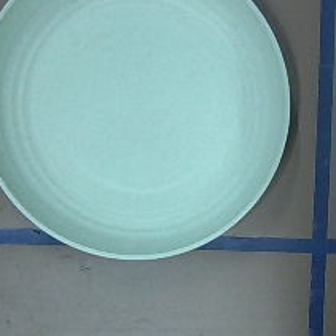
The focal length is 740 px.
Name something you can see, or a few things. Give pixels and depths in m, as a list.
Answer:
- pale green plate (131, 100): 0.511 m

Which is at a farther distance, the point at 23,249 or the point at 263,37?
the point at 23,249

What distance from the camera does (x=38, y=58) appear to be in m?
0.516

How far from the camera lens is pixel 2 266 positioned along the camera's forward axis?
1.717 ft

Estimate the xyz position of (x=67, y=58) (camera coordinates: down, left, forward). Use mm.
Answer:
(-71, 64, 516)

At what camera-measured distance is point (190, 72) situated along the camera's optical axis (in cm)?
50.6

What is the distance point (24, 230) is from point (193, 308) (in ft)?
0.410

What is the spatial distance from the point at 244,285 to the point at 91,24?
0.200m

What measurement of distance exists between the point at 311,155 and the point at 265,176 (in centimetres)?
4.1

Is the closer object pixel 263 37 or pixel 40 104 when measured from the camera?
pixel 263 37

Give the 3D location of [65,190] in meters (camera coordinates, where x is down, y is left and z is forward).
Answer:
(0.016, 0.067, 0.513)

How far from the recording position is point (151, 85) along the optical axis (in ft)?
1.671

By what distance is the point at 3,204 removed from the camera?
0.524 meters

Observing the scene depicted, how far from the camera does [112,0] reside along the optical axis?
0.512 metres

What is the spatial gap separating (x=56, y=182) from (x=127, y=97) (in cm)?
7.4

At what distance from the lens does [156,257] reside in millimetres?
481

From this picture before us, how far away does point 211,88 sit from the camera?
504 millimetres
